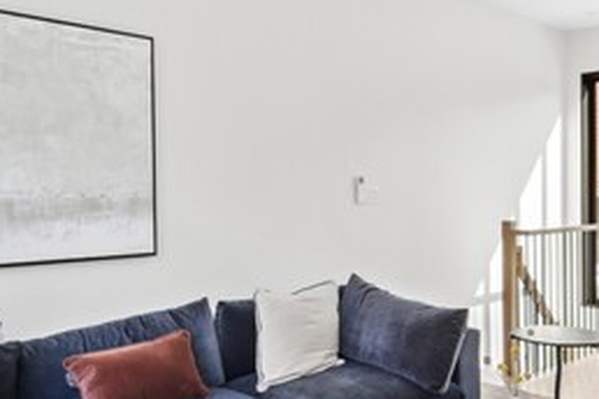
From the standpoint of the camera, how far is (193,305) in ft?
11.3

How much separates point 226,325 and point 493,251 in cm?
292

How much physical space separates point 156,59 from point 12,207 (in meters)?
1.01

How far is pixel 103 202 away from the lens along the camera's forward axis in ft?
11.4

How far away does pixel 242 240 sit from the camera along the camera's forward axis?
405cm

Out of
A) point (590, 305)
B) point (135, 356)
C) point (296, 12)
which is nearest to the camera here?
point (135, 356)

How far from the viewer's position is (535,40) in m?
6.36

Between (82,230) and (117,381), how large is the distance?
82 cm

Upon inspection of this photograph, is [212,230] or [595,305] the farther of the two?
[595,305]

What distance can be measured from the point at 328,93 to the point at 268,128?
0.55 meters

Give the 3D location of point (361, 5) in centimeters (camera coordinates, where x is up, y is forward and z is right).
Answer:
(125, 474, 41)

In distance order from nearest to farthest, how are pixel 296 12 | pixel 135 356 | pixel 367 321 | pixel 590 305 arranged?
pixel 135 356
pixel 367 321
pixel 296 12
pixel 590 305

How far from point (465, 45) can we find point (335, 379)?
3.20 m

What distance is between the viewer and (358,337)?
11.8 ft

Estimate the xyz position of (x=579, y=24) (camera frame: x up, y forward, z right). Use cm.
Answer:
(160, 652, 256)

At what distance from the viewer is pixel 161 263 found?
3.70 meters

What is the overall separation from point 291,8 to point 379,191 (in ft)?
4.31

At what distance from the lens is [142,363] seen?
2966 millimetres

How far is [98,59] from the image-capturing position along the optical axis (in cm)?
347

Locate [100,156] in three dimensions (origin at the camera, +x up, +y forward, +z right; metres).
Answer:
(0.20, 3.47, -0.90)

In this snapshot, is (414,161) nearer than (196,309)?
No

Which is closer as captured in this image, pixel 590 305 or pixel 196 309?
pixel 196 309

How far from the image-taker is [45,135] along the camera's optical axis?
3293 millimetres
